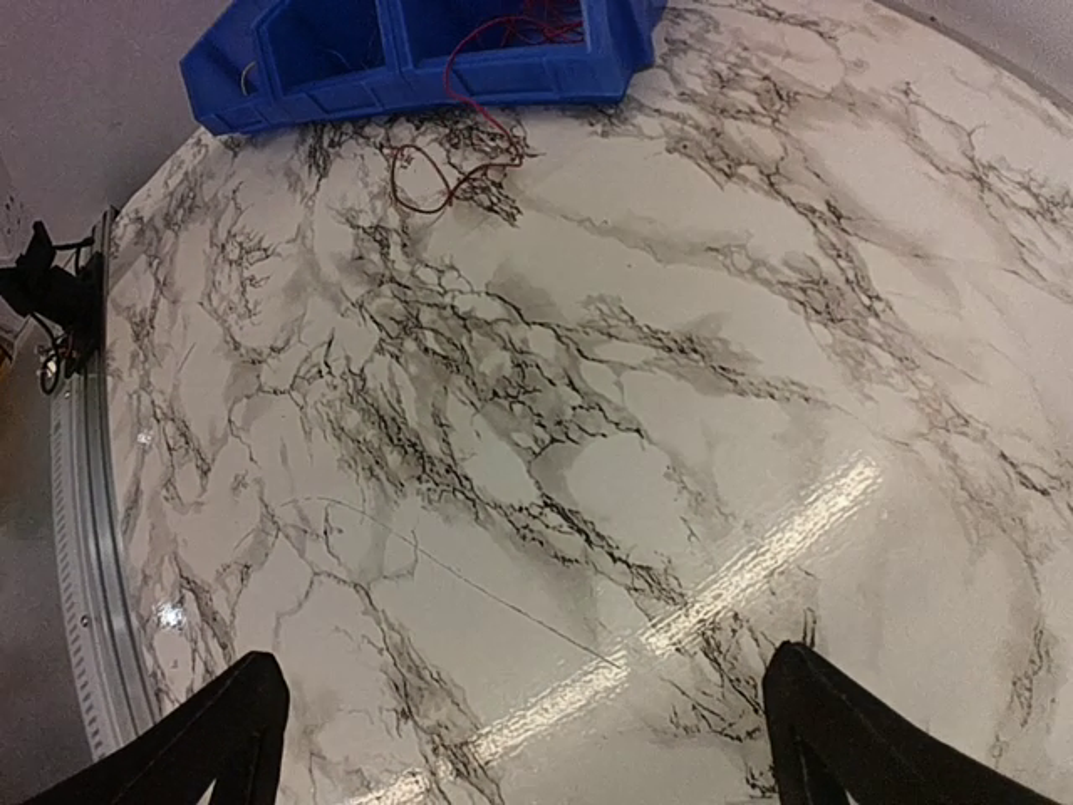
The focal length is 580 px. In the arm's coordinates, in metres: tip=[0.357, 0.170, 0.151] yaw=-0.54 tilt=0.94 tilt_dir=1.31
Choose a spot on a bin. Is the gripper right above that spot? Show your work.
Bin: pixel (418, 74)
Spot straight below the gripper: (649, 662)
Gap right in the image ≈ -0.103 m
Gap up in the image ≈ 0.352 m
Image right, in the arm's axes = (cos(yaw), sin(yaw)) = (cos(-0.54), sin(-0.54)) = (0.858, -0.514)
Image up, in the arm's axes = (-sin(yaw), cos(yaw)) = (0.514, 0.858)
Move = gap right × image right + gap up × image up = -0.103 × (0.858, -0.514) + 0.352 × (0.514, 0.858) = (0.093, 0.355) m
Target = tip + move = (0.357, 0.170) + (0.093, 0.355) = (0.450, 0.525) m
Distance to move = √(0.093² + 0.355²) = 0.367 m
Lined up (within 0.02 m)? 0.367 ≥ 0.02, so no
